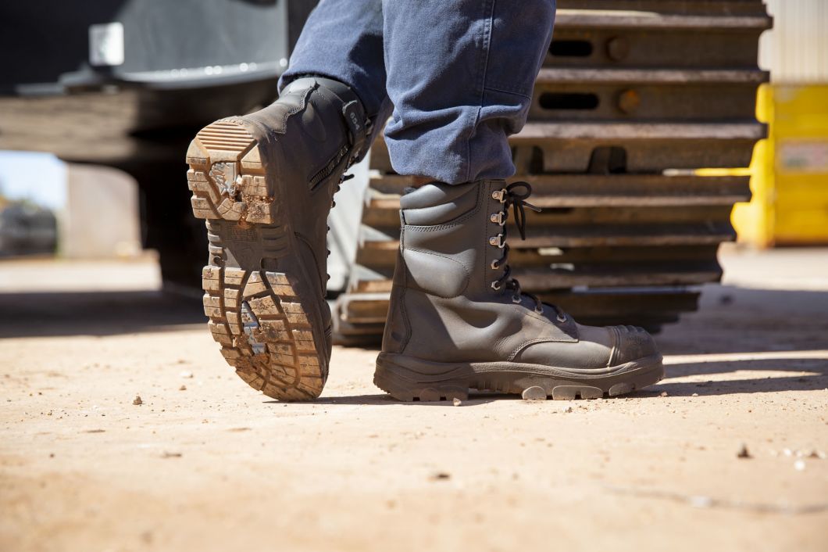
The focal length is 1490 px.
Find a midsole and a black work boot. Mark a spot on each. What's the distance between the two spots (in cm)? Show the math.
Midsole: at (476, 368), depth ~ 158.1 cm
Black work boot: at (274, 231), depth ~ 148.8 cm
Offset across the image ~ 25.0 cm
Depth offset = 158.1 - 148.8 = 9.3 cm
Distance = sqrt(offset across the image**2 + depth offset**2) = sqrt(25.0**2 + 9.3**2) = 26.7 cm
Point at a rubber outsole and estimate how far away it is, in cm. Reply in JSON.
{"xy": [512, 381], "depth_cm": 158.3}
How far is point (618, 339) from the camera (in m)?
1.60
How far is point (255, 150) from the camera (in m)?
1.45
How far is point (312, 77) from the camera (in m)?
1.60
